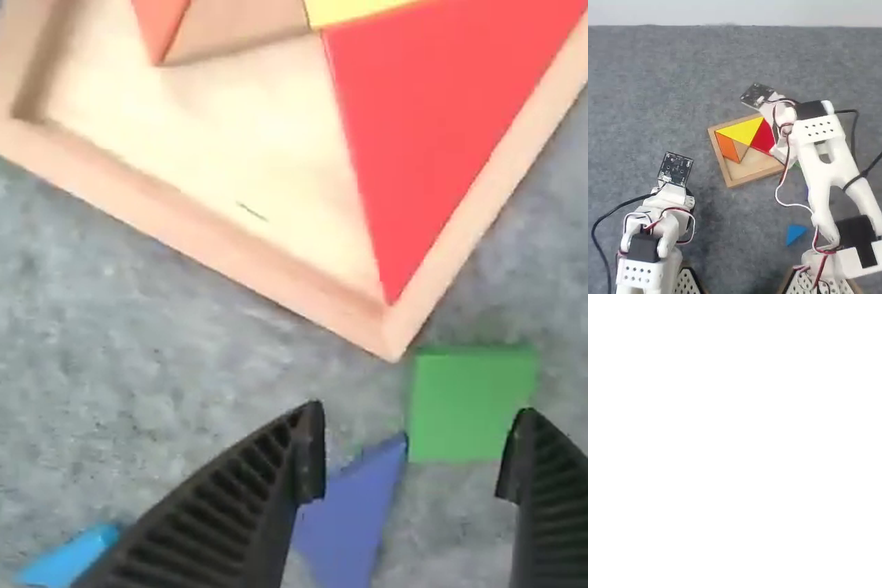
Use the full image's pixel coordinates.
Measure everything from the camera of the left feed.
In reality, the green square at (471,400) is 35 mm wide.
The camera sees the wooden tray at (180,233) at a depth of 159 mm.
